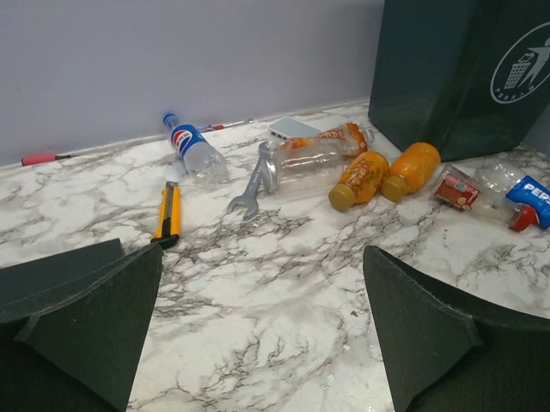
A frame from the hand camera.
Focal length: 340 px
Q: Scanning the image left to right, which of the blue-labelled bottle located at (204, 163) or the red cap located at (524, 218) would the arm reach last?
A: the red cap
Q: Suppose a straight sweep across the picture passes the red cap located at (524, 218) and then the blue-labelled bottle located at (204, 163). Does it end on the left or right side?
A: left
